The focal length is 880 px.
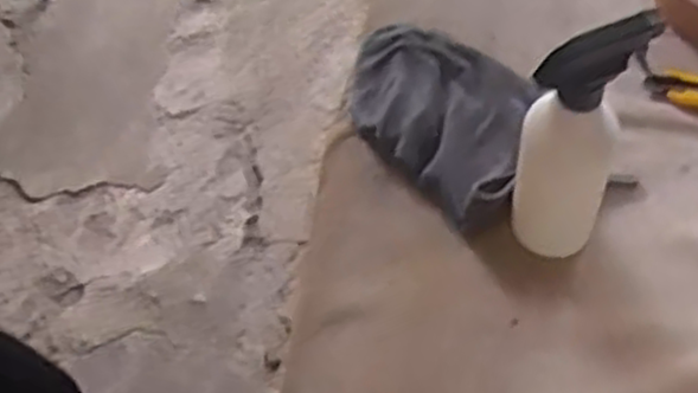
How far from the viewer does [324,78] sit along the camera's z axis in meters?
1.821

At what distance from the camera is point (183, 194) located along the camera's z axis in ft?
5.593

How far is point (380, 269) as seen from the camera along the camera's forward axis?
72.6 centimetres

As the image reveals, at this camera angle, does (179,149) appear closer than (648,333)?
No

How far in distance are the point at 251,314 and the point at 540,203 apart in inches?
36.51

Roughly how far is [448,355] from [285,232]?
0.953 metres

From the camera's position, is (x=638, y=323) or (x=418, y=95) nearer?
(x=638, y=323)

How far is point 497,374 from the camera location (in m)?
0.677

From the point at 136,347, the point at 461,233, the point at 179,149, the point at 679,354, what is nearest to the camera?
the point at 679,354

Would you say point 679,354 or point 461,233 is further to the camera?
point 461,233

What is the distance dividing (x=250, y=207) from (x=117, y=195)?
25.3 cm

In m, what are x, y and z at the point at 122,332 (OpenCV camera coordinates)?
(-0.376, 0.225, 1.562)

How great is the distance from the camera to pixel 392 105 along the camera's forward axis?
0.781 metres

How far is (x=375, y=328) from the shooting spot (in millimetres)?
707

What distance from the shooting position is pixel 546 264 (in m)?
0.719

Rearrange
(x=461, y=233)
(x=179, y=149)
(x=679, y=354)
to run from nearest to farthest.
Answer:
(x=679, y=354) < (x=461, y=233) < (x=179, y=149)

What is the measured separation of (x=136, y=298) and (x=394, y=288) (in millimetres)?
957

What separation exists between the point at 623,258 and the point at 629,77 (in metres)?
0.181

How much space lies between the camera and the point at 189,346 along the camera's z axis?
5.047ft

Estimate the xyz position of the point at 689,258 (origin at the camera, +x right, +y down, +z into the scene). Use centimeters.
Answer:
(28.0, 5.2, 70.7)

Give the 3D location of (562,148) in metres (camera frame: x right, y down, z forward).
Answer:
(0.155, -0.035, 0.629)

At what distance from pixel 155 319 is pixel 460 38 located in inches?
35.44

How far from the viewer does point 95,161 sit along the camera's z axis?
5.683 ft
